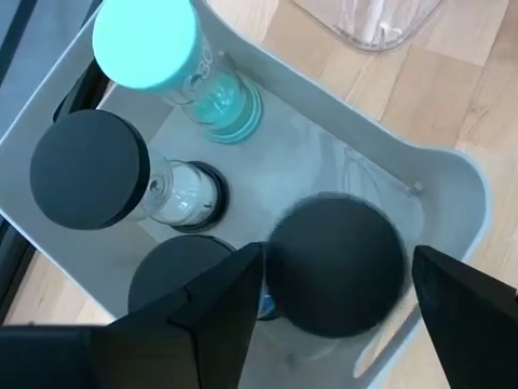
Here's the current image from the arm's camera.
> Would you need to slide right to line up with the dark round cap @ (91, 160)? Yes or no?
No
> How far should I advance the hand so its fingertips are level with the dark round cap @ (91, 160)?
Approximately 3 cm.
